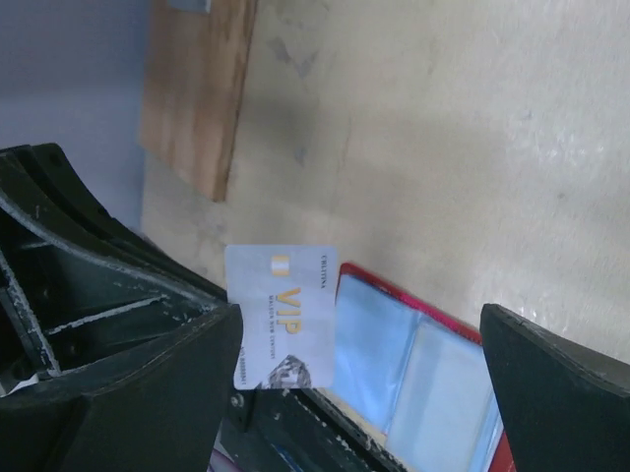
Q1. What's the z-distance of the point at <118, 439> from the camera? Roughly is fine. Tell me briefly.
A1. Relative to the camera, the point at <118, 439> sits at a depth of 8 centimetres.

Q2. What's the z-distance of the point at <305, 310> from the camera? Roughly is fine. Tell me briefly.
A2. Relative to the camera, the point at <305, 310> sits at a depth of 22 centimetres.

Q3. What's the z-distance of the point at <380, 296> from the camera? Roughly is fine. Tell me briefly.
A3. Relative to the camera, the point at <380, 296> sits at a depth of 29 centimetres.

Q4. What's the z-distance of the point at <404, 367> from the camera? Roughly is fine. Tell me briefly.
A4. Relative to the camera, the point at <404, 367> sits at a depth of 27 centimetres.

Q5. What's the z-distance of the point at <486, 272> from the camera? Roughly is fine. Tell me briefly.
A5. Relative to the camera, the point at <486, 272> sits at a depth of 23 centimetres.

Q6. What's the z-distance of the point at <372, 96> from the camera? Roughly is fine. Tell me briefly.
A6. Relative to the camera, the point at <372, 96> sits at a depth of 29 centimetres.

